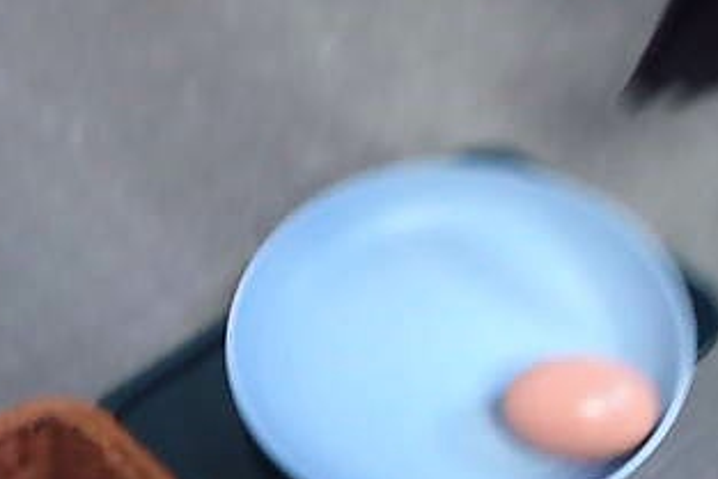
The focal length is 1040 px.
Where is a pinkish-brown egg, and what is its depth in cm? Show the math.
Pixel: (581, 406)
Endpoints: (503, 407), (659, 407)
Span in the image = 659 - 503 = 156 px
Physical span ≈ 6.6 cm
Distance = focal length * physical span / span in the image = 1040 * 6.6 / 156 = 44.0 cm
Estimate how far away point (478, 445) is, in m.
0.466
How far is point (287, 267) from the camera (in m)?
0.520
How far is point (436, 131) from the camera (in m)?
0.594
